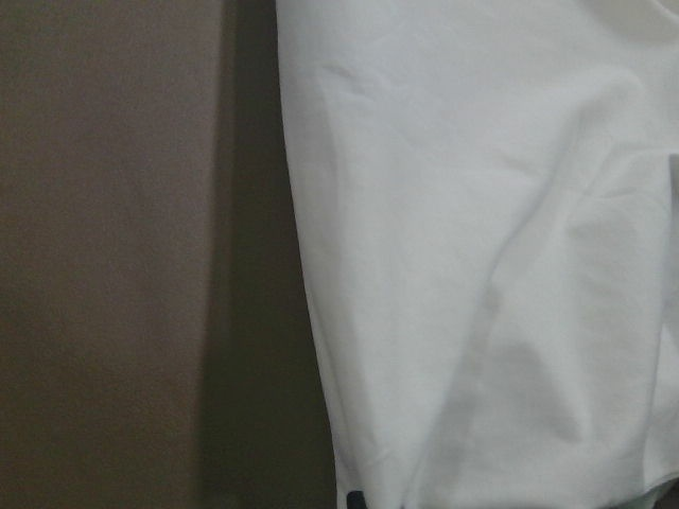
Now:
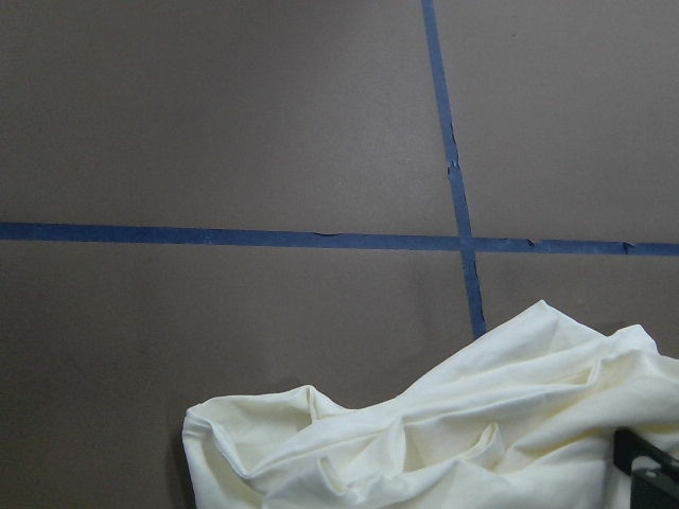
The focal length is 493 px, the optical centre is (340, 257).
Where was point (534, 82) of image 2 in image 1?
out of view
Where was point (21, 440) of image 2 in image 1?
out of view
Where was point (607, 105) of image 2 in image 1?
out of view
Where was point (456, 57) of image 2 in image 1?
out of view
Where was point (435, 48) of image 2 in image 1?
out of view
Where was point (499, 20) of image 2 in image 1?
out of view
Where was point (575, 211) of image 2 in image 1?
out of view
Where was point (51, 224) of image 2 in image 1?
out of view
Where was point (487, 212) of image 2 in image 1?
out of view
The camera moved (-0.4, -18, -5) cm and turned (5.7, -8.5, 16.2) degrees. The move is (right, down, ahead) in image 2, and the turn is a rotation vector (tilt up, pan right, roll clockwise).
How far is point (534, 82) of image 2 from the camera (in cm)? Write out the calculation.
Same point in image 1: out of view, so can't triangulate
Depth by eye ~ 39.4 cm
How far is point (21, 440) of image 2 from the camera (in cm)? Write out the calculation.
Same point in image 1: out of view, so can't triangulate
Depth by eye ~ 23.6 cm
